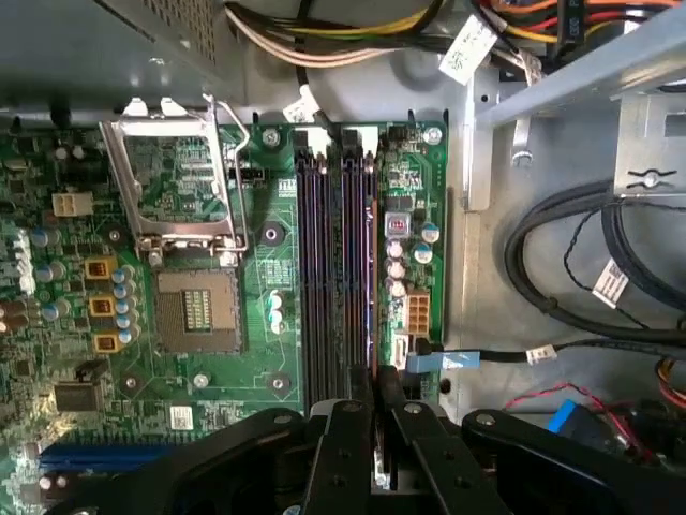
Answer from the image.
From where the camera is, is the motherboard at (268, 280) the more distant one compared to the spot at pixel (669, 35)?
yep
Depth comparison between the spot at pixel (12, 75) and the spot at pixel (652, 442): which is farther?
the spot at pixel (652, 442)
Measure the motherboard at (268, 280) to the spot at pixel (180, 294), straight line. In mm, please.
about 42 mm
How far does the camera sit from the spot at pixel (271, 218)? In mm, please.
about 196 mm
